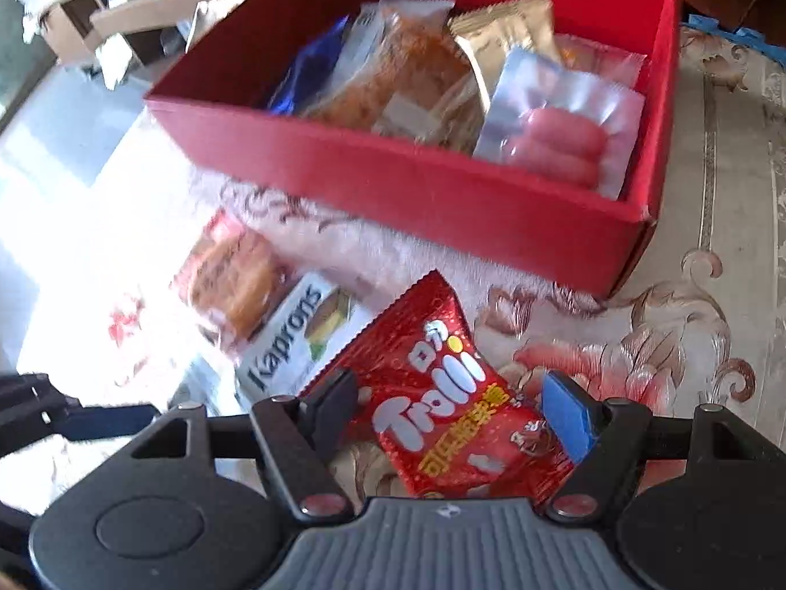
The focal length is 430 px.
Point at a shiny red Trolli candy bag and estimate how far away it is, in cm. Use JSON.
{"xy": [455, 433], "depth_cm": 13.9}
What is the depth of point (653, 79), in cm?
18.3
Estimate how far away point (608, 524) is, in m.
0.05
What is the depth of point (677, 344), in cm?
17.0
